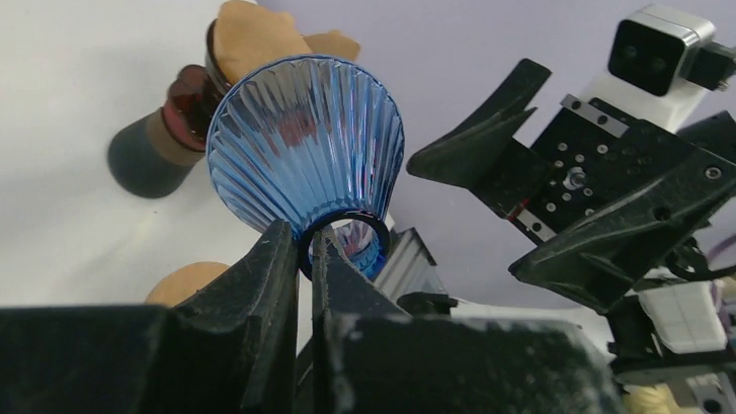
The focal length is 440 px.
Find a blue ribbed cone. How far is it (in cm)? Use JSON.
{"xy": [307, 132], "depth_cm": 16.6}
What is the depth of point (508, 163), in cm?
30.9
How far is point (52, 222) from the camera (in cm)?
41.0
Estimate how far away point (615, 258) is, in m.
0.24
